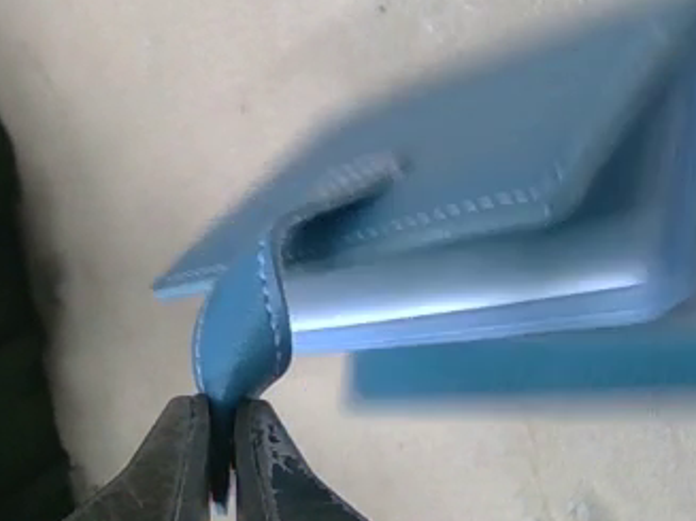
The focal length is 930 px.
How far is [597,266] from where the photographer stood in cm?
13.5

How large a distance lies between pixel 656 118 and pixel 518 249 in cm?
3.2

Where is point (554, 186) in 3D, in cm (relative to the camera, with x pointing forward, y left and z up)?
(13.0, -2.7, 1.0)

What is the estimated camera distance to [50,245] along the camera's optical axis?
42.2 centimetres

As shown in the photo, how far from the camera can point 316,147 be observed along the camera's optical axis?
227 mm

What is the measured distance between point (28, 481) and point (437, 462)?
310 mm

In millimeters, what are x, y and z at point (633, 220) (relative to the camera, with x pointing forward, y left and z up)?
(137, -40, 6)

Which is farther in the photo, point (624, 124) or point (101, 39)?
point (101, 39)

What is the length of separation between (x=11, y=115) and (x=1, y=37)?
3.9 cm

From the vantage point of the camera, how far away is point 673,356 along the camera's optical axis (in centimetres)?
18.1

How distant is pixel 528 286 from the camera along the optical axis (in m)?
0.141

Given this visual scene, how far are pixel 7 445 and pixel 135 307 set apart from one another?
15.6 centimetres

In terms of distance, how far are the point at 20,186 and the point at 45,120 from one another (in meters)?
0.056

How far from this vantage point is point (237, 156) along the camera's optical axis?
0.298 metres

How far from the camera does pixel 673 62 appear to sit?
0.522ft

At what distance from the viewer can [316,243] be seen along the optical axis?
167 millimetres

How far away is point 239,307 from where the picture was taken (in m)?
0.144

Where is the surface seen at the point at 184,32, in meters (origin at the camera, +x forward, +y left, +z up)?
(0.285, 0.052, 0.071)

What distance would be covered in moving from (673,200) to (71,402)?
42.7 centimetres

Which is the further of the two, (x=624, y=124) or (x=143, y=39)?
(x=143, y=39)
